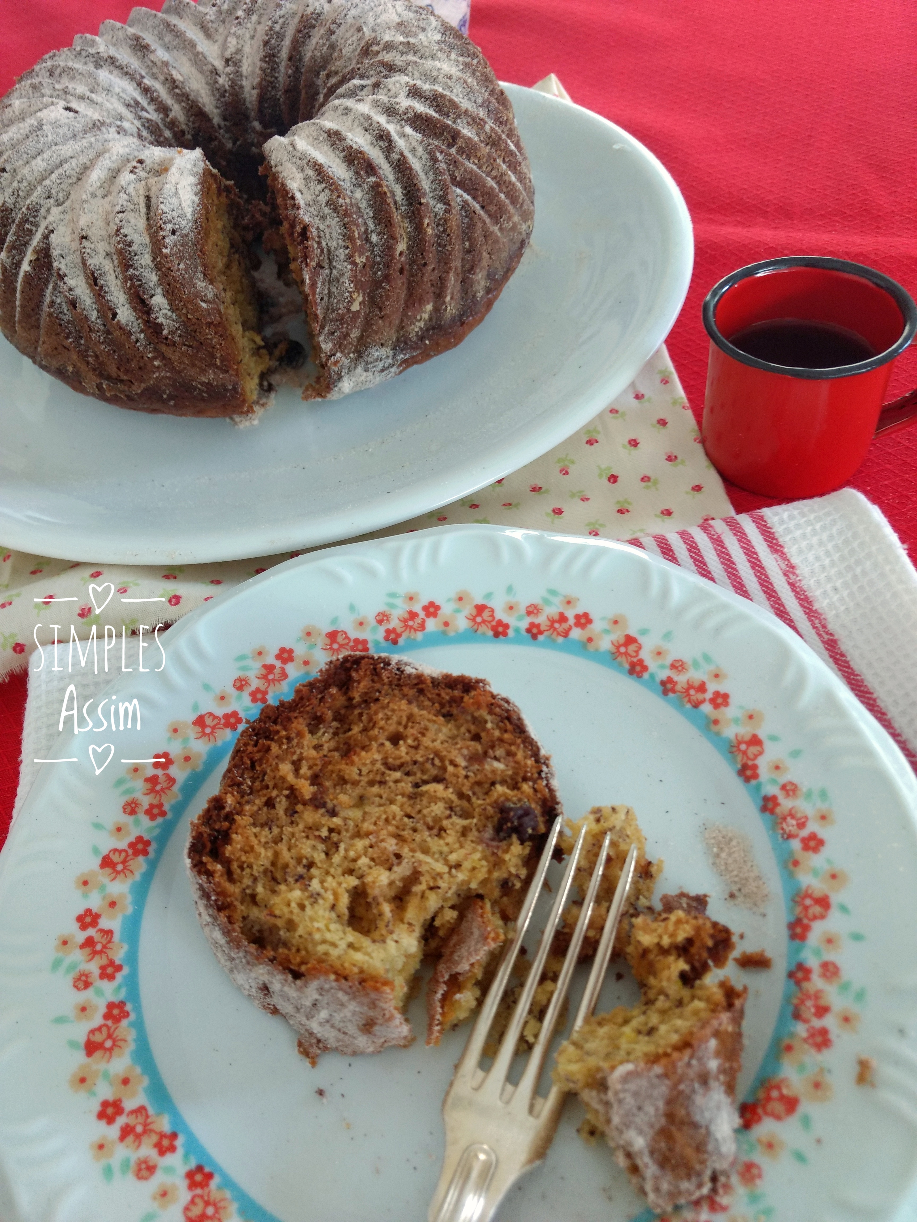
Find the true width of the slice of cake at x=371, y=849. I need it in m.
0.079 m.
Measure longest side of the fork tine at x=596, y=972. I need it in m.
0.054 m.
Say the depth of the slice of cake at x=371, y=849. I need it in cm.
30.4 cm.
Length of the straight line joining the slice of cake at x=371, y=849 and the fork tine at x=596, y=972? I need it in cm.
5.3 cm.
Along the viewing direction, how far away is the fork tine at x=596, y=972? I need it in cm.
28.3 cm.
